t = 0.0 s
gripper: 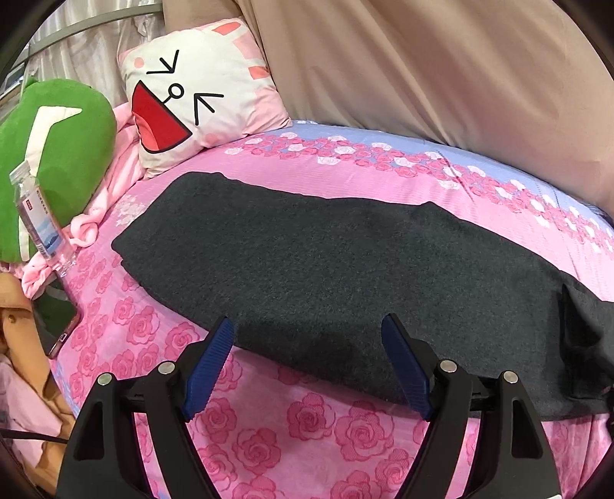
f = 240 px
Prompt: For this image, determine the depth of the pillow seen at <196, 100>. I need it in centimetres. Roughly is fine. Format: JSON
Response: {"result_cm": 35}

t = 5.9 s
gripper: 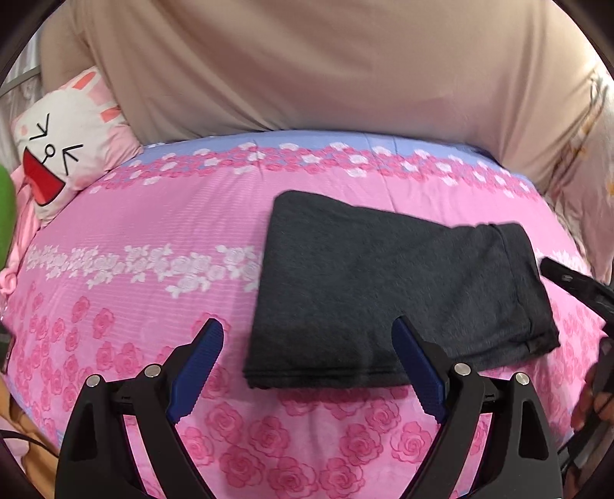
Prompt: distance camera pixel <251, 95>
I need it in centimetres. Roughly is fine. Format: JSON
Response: {"result_cm": 41}

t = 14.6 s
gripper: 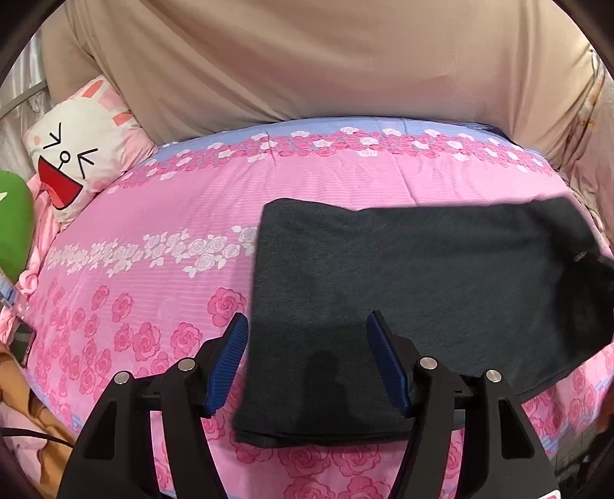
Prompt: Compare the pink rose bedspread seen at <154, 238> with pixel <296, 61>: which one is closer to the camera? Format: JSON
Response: {"result": "pink rose bedspread seen at <154, 238>"}

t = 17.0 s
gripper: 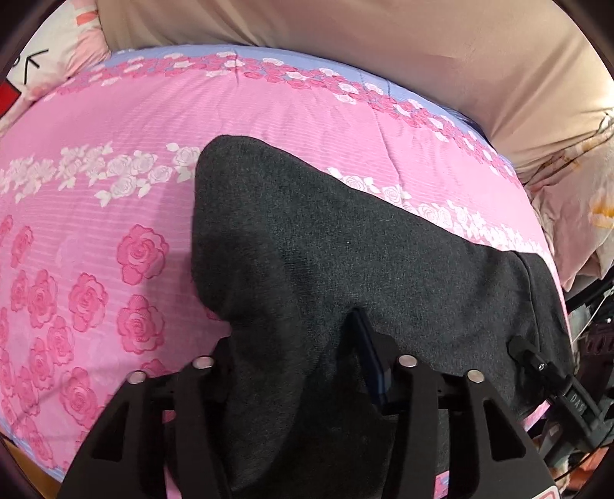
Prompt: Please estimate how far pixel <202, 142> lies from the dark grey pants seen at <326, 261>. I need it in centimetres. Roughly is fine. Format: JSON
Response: {"result_cm": 15}

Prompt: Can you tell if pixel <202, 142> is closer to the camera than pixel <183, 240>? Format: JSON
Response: {"result": false}

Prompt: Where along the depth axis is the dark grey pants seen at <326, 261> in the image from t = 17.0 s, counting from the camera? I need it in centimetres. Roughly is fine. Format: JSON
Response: {"result_cm": 13}

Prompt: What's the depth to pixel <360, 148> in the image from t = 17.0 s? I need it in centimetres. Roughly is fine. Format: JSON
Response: {"result_cm": 23}

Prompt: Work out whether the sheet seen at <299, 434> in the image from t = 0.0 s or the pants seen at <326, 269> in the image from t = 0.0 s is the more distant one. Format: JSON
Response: {"result": "pants"}

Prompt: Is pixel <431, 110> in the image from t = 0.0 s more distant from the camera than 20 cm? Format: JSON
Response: {"result": true}

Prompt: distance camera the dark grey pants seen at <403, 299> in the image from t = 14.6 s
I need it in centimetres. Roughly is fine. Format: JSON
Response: {"result_cm": 17}

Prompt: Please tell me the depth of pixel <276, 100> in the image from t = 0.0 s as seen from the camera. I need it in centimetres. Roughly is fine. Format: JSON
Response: {"result_cm": 46}

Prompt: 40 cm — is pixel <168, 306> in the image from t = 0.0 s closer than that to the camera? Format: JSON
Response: {"result": true}

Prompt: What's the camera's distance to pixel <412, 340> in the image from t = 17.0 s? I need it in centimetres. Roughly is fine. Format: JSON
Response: {"result_cm": 13}

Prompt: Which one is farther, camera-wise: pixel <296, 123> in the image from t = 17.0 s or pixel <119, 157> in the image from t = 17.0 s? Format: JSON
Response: {"result": "pixel <296, 123> in the image from t = 17.0 s"}

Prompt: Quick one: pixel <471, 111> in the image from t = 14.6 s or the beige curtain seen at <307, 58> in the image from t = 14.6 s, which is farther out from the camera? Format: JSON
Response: {"result": "pixel <471, 111> in the image from t = 14.6 s"}

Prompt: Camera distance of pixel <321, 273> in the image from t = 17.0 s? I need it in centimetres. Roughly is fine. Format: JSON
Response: {"result_cm": 12}

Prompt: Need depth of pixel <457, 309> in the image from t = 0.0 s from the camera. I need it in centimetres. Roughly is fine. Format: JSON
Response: {"result_cm": 16}

